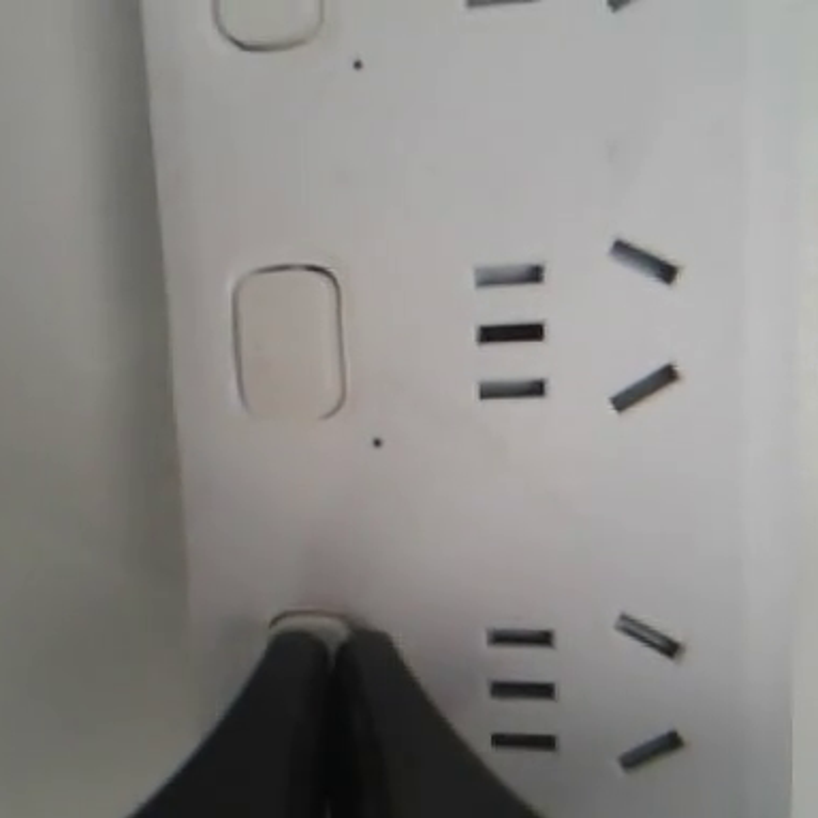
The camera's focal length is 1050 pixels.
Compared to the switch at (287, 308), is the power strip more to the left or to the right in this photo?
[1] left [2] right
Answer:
[2]
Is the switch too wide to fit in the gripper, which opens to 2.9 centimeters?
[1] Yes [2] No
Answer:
[2]
